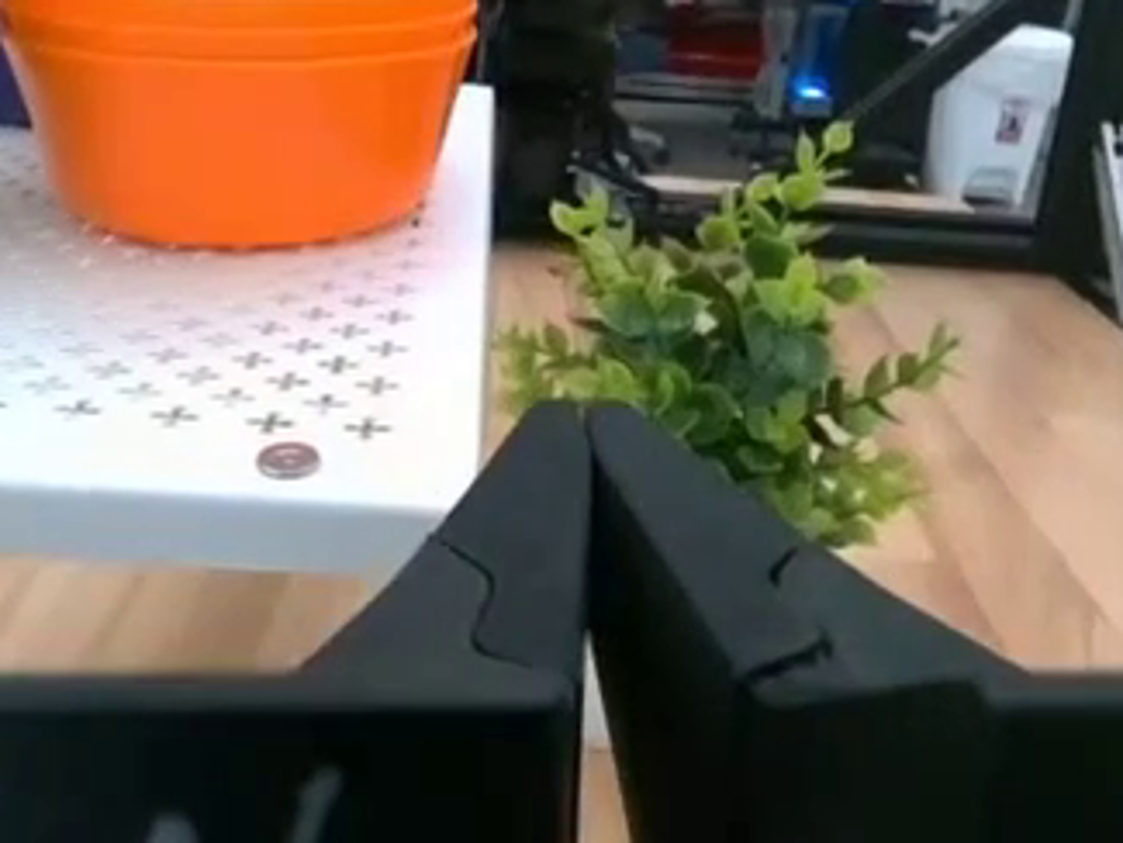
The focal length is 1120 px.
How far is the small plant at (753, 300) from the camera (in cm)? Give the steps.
Real size ≈ 11.3 cm
Edges: (552, 212), (939, 381)
Size in pixels = √((939 - 552)² + (381 - 212)²) = 422 px
Distance = focal length × real size / size in pixels = 1120 × 11.3 / 422 = 30.0 cm
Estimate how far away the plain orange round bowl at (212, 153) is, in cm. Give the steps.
Real size ≈ 9.5 cm
Edges: (43, 142), (441, 139)
Size in pixels = √((441 - 43)² + (142 - 139)²) = 398 px
Distance = focal length × real size / size in pixels = 1120 × 9.5 / 398 = 26.7 cm
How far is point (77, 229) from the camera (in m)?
0.28
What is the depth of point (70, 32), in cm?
24.6
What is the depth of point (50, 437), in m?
0.18
